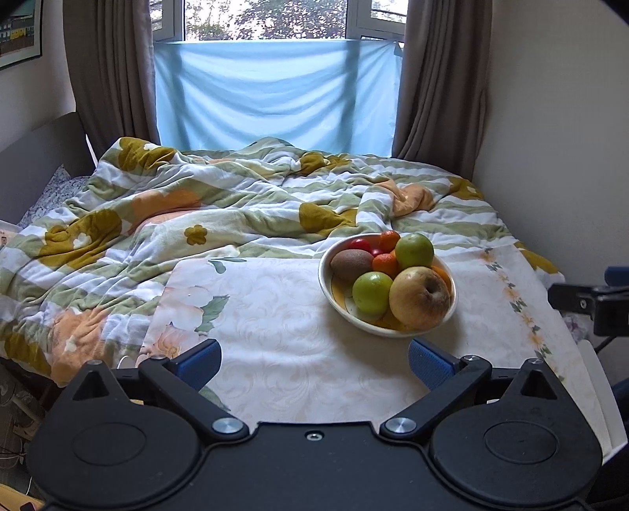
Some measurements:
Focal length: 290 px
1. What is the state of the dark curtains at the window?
The curtains are drawn apart to either side of the window.
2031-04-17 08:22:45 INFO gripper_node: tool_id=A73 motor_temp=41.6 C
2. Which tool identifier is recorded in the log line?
A73
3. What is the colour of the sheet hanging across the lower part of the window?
Light blue
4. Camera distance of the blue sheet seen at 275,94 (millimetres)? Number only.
1298
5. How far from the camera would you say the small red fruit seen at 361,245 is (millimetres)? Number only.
436
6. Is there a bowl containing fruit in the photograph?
Yes, there is.
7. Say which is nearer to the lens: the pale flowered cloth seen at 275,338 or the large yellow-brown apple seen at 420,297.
large yellow-brown apple
